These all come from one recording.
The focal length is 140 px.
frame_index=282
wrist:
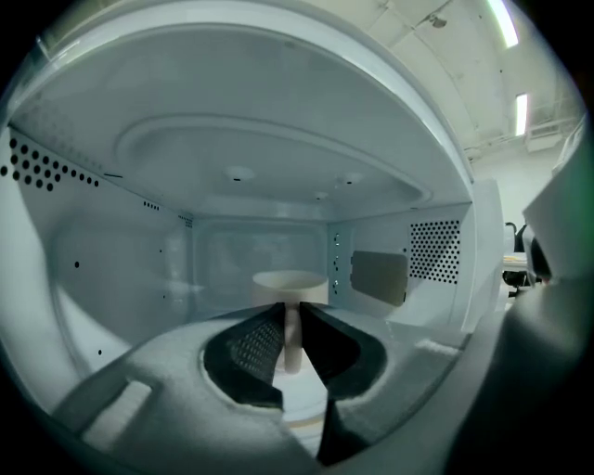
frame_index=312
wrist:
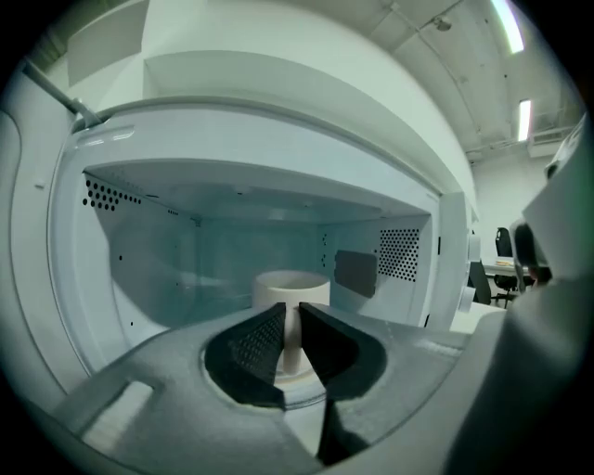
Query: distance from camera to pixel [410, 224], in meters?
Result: 0.145
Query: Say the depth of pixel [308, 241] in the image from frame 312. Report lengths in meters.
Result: 0.361
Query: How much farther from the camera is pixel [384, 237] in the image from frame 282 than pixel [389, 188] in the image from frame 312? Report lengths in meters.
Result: 0.095
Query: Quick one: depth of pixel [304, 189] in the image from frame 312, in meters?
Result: 0.086
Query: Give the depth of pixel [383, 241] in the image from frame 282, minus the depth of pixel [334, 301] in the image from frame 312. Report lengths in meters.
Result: -0.095
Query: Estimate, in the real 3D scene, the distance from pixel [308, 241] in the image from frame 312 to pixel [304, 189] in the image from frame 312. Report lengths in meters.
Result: 0.280
